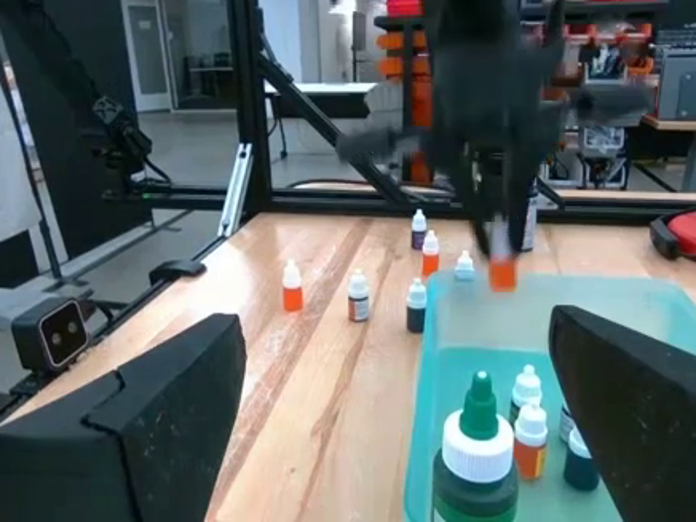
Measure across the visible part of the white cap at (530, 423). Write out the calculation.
Physical size ≈ 2.3 cm
Opposite edges: (530, 403), (530, 446)
Apparent size = 446 − 403 = 43 px
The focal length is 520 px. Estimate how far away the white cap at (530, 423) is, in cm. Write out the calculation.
Distance from the camera = focal length × physical size ÷ apparent size = 520 × 2.3 ÷ 43 = 27.8 cm
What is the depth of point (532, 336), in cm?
42.0
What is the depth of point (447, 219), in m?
0.742
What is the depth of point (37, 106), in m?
2.355
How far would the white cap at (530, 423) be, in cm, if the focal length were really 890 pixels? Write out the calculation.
Distance from the camera = focal length × physical size ÷ apparent size = 890 × 2.3 ÷ 43 = 47.6 cm
